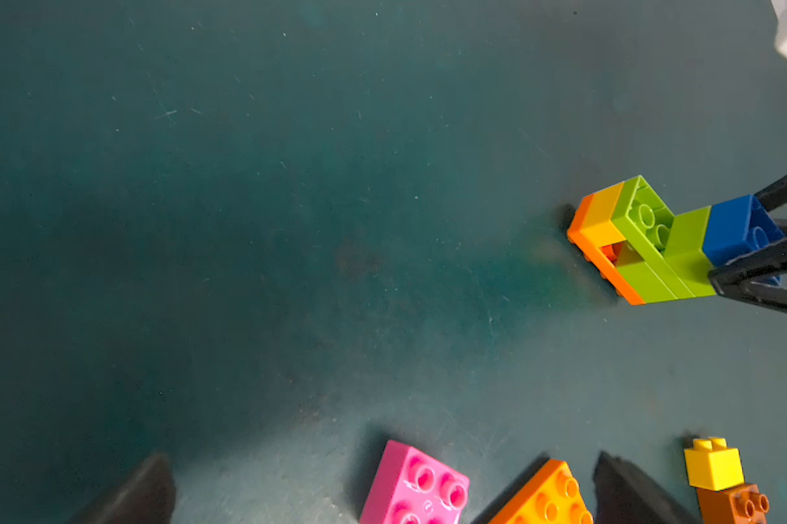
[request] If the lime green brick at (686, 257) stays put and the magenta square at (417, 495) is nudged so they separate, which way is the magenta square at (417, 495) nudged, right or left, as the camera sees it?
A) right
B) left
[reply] B
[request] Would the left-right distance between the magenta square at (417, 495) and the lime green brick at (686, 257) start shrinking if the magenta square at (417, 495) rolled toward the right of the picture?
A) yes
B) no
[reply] A
